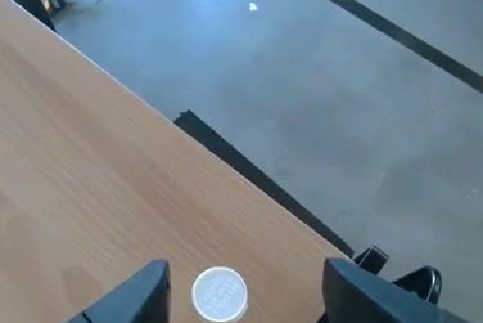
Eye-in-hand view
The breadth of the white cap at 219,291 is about 2.6 cm.
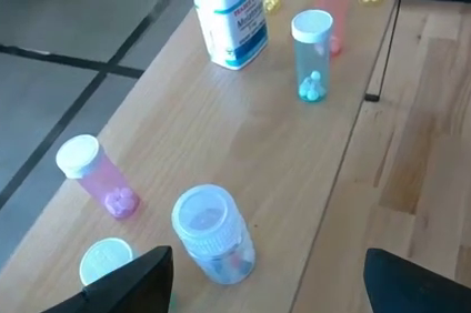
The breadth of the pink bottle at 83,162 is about 2.2 cm.
